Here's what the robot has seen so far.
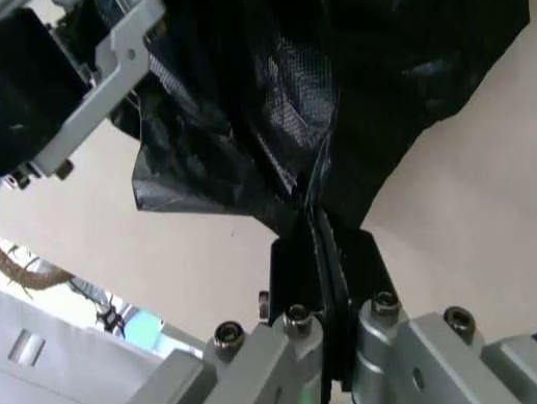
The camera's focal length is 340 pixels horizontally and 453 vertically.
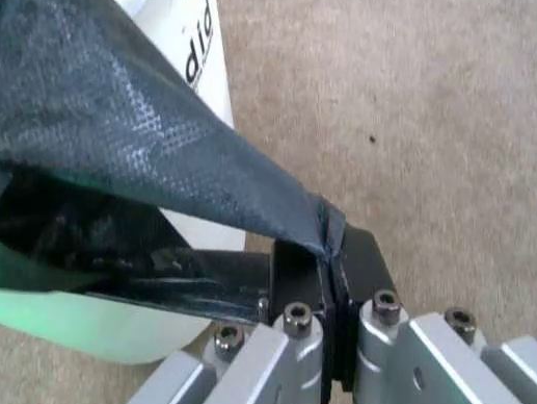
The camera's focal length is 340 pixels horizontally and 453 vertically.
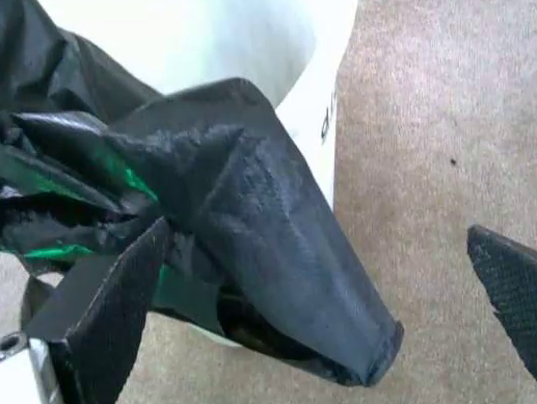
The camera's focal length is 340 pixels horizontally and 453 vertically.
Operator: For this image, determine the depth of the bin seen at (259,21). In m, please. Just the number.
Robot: 0.312
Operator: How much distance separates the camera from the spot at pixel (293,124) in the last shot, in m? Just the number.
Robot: 0.145
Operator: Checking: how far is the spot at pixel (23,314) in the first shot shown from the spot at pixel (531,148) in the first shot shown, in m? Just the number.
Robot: 1.287
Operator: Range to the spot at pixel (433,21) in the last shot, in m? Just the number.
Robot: 0.512
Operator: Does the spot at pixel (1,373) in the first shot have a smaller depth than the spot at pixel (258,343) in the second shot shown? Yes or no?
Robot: No.
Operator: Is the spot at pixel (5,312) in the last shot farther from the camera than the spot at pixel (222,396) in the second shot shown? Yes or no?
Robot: Yes.
